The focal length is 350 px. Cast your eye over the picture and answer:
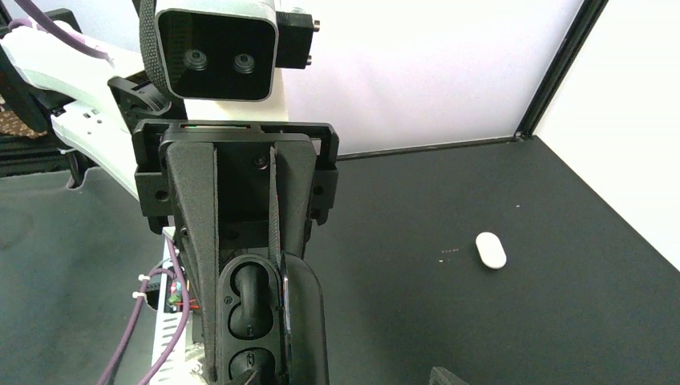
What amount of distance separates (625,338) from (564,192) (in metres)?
0.307

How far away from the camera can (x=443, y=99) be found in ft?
2.547

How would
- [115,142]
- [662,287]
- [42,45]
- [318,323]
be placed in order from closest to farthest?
1. [318,323]
2. [42,45]
3. [115,142]
4. [662,287]

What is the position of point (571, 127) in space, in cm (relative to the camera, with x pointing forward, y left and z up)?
(77.6, -53.1, 15.0)

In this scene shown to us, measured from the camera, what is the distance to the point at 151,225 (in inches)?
7.41

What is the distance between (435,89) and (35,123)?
680mm

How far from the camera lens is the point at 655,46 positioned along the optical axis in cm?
60.3

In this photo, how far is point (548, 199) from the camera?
2.292ft

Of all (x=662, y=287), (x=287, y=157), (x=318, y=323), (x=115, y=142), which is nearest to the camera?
(x=318, y=323)

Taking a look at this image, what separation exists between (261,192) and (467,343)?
42.8 centimetres

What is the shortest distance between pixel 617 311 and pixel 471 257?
0.227 metres

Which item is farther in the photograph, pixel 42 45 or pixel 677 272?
pixel 677 272

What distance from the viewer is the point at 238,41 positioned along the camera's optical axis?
13.0 centimetres

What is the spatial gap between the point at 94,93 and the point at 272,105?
23.3 cm

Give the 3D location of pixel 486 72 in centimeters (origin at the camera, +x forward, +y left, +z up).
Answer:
(75.3, -32.8, 26.4)

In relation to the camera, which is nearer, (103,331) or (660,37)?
(103,331)

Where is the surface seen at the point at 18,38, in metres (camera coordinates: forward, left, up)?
(0.334, 0.309, 0.150)

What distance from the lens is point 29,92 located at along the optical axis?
1.228 feet

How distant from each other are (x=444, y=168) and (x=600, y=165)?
0.322 metres

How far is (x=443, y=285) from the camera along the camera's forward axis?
0.544m

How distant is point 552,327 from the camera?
50.5cm

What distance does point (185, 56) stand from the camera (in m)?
0.132

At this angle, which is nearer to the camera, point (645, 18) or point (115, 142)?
point (115, 142)
